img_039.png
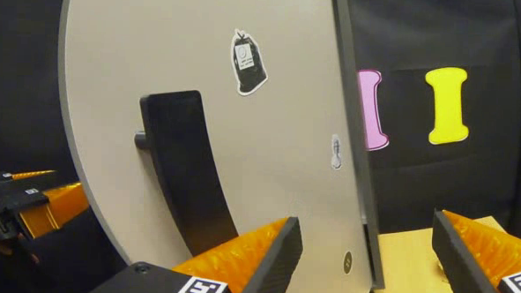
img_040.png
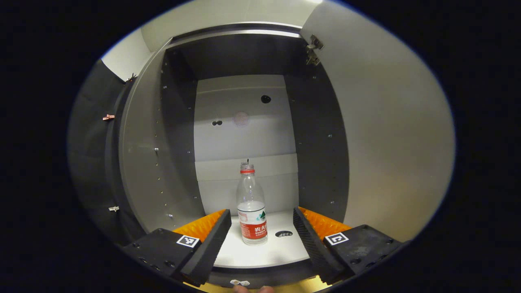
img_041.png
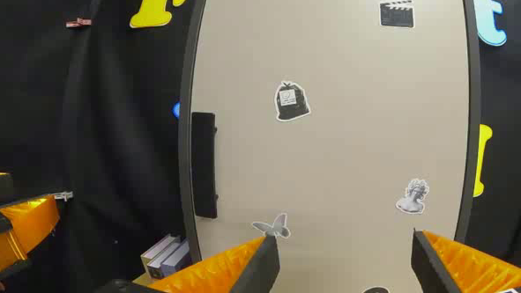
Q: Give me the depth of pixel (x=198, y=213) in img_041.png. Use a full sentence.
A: Pixel (x=198, y=213) in img_041.png appears at a camera distance of 329 mm.
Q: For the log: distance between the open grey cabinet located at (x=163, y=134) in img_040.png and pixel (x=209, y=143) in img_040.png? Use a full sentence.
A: The vector from the open grey cabinet located at (x=163, y=134) in img_040.png to pixel (x=209, y=143) in img_040.png has a length of 195 mm.
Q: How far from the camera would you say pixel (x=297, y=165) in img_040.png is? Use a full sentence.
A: Measured from the camera, pixel (x=297, y=165) in img_040.png is 442 mm away.
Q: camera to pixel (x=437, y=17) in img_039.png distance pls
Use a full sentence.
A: The distance from the camera to pixel (x=437, y=17) in img_039.png comes out to 637 mm.
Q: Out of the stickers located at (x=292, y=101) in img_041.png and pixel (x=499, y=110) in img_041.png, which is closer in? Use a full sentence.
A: Out of the stickers located at (x=292, y=101) in img_041.png and pixel (x=499, y=110) in img_041.png, closest to the camera is the stickers located at (x=292, y=101) in img_041.png.
